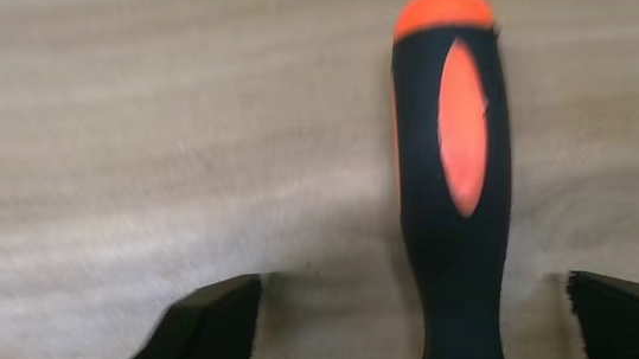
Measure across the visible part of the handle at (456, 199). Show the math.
True size ≈ 2.2 cm
Edge pixels: (401, 204), (510, 195)
Apparent size = √((510 - 401)² + (204 - 195)²) = 109 px
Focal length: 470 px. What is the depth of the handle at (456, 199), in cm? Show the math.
Distance = focal length × true size / apparent size = 470 × 2.2 / 109 = 9.5 cm
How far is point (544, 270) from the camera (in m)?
0.112
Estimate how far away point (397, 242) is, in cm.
11.1
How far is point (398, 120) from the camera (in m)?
0.097
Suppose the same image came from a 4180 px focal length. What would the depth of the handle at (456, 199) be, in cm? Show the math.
Distance = focal length × true size / apparent size = 4180 × 2.2 / 109 = 84.4 cm
